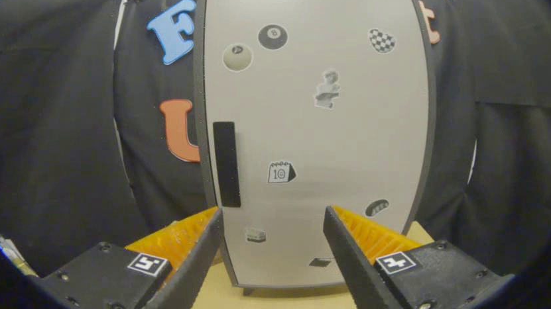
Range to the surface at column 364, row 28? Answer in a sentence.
I'd say 0.25m.

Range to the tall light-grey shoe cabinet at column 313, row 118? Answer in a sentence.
I'd say 0.29m.

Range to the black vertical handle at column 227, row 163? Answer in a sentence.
I'd say 0.32m.

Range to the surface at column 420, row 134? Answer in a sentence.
I'd say 0.29m.

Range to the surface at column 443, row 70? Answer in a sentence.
I'd say 0.75m.

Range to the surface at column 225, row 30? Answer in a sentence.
I'd say 0.26m.

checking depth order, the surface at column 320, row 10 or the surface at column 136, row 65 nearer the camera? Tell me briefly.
Closer: the surface at column 320, row 10

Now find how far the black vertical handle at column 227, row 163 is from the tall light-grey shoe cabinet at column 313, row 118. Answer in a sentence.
It comes to 0.15m.

